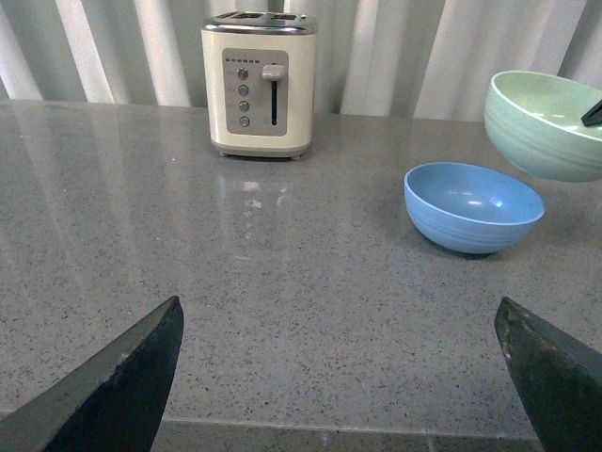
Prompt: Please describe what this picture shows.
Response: A speckled grey countertop holds a cream toaster and a blue bowl, with a pale green bowl raised at the right, a light curtain behind, and dark gripper fingers in the lower corners.

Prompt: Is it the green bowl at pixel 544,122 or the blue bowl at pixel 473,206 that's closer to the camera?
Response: the green bowl

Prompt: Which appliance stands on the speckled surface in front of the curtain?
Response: A cream toaster

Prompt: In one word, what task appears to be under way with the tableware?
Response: Stacking

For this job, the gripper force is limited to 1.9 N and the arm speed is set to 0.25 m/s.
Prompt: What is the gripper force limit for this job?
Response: 1.9 N

